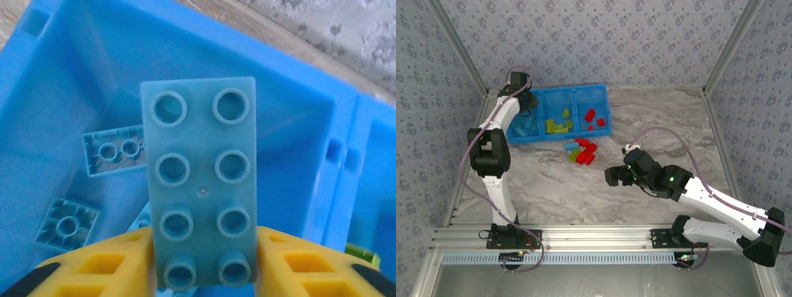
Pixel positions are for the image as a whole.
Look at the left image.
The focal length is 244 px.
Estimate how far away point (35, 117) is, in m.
0.111
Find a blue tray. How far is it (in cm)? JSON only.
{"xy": [297, 123], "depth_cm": 14.3}
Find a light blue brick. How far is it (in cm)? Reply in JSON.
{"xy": [201, 185], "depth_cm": 7.2}
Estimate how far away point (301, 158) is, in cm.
12.8
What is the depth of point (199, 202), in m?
0.073
